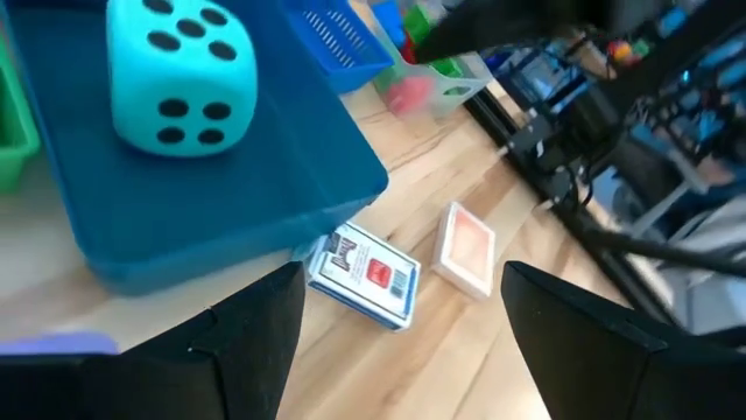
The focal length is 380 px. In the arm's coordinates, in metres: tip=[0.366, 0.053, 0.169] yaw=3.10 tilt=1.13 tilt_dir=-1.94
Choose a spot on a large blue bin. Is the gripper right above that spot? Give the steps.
Large blue bin: pixel (175, 217)
Spot straight below the gripper: (228, 399)
Offset right in the image ≈ -0.065 m
Offset up in the image ≈ 0.108 m
Image right, in the arm's axes = (cos(yaw), sin(yaw)) = (cos(3.10), sin(3.10)) = (-0.999, 0.042)
Image up, in the arm's axes = (-sin(yaw), cos(yaw)) = (-0.042, -0.999)
Move = offset right × image right + offset up × image up = -0.065 × (-0.999, 0.042) + 0.108 × (-0.042, -0.999) = (0.060, -0.111) m
Target = tip + move = (0.366, 0.053) + (0.060, -0.111) = (0.426, -0.058) m
Length of the move = √(0.060² + (-0.111)²) = 0.126 m
Lined up (within 0.02 m)? 0.126 ≥ 0.02, so no
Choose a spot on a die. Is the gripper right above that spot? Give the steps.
Die: pixel (182, 62)
Spot straight below the gripper: (228, 399)
Offset right in the image ≈ -0.091 m
Offset up in the image ≈ 0.147 m
Image right, in the arm's axes = (cos(yaw), sin(yaw)) = (cos(3.10), sin(3.10)) = (-0.999, 0.042)
Image up, in the arm's axes = (-sin(yaw), cos(yaw)) = (-0.042, -0.999)
Move = offset right × image right + offset up × image up = -0.091 × (-0.999, 0.042) + 0.147 × (-0.042, -0.999) = (0.085, -0.151) m
Target = tip + move = (0.366, 0.053) + (0.085, -0.151) = (0.451, -0.098) m
Length of the move = √(0.085² + (-0.151)²) = 0.173 m
Lined up (within 0.02 m)? 0.173 ≥ 0.02, so no
